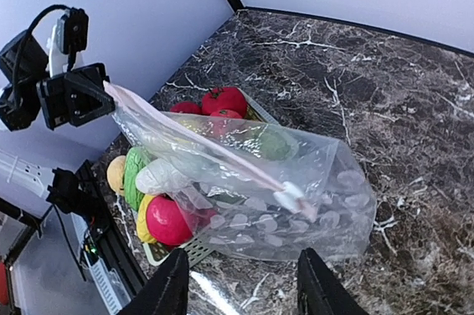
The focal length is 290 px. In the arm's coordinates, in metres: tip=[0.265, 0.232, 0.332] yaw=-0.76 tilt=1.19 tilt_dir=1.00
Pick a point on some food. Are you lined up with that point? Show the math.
Food: pixel (229, 97)
Spot straight below the gripper: (348, 296)
Error right in the picture ≈ -0.124 m
Error up in the picture ≈ 0.310 m
Picture right, in the arm's axes = (cos(yaw), sin(yaw)) = (cos(-0.76), sin(-0.76)) = (0.725, -0.689)
Picture up, in the arm's axes = (-sin(yaw), cos(yaw)) = (0.689, 0.725)
Move = error right · picture right + error up · picture up = -0.124 · (0.725, -0.689) + 0.310 · (0.689, 0.725) = (0.124, 0.310) m
Target = tip + move = (0.265, 0.232) + (0.124, 0.310) = (0.389, 0.542) m
Length of the move = √(0.124² + 0.310²) = 0.334 m
Lined up (within 0.02 m)? 0.334 ≥ 0.02, so no
